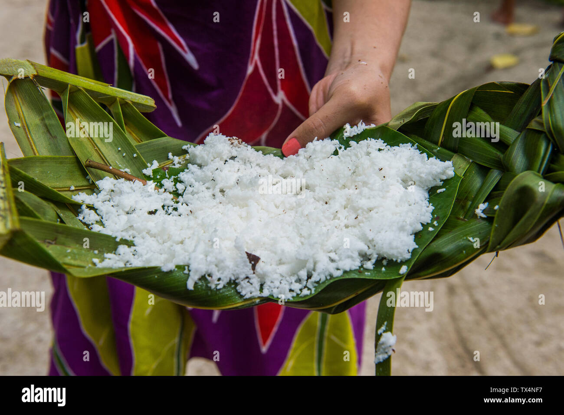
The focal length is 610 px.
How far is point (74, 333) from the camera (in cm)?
64.2
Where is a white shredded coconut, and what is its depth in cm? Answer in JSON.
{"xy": [270, 213], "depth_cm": 48.6}
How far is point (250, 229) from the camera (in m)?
0.47
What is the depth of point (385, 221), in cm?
45.0
